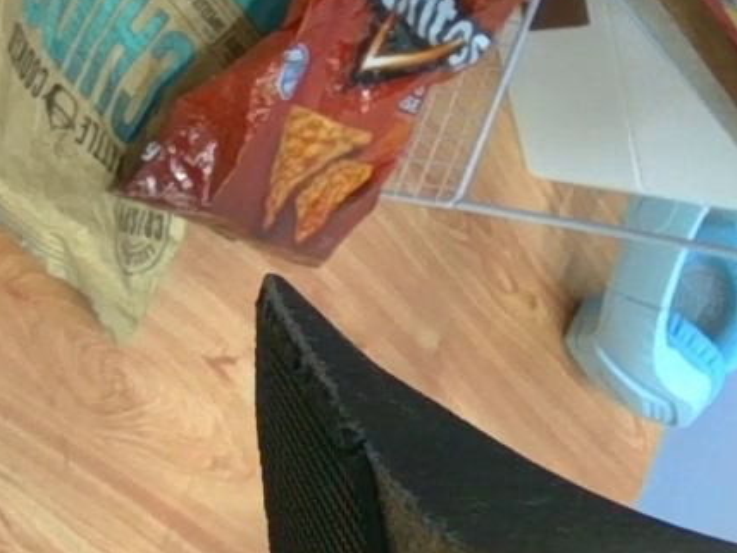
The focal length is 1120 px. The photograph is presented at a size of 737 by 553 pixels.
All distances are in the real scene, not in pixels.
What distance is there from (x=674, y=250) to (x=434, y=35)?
29.0 cm

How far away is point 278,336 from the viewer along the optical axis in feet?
0.411

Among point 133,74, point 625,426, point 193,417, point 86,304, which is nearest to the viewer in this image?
point 133,74

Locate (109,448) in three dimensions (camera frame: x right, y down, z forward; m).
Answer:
(-0.122, 0.081, 0.520)

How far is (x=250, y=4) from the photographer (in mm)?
473

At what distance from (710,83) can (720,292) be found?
0.547 m

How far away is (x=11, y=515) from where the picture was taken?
481 millimetres

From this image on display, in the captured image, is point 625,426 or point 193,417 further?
point 625,426

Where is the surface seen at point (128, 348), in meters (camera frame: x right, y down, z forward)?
(-0.112, 0.034, 0.516)

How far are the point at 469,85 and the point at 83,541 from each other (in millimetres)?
348

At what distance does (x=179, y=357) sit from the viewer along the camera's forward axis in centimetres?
54.4

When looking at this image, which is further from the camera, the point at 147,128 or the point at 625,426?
the point at 625,426

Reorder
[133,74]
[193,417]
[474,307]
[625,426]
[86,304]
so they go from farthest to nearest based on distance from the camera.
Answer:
1. [625,426]
2. [474,307]
3. [193,417]
4. [86,304]
5. [133,74]

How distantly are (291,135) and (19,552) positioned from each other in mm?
220

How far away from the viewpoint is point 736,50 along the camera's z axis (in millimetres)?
329

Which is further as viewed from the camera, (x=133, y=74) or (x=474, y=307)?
(x=474, y=307)

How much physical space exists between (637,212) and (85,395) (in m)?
0.410

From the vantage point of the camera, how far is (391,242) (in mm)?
662

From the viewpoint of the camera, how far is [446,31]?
1.715 feet

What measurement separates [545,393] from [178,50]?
1.501 ft

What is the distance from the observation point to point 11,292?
45.6cm

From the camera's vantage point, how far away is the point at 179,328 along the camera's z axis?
540 millimetres

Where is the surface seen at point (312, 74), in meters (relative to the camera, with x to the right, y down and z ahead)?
(-0.024, -0.085, 0.472)
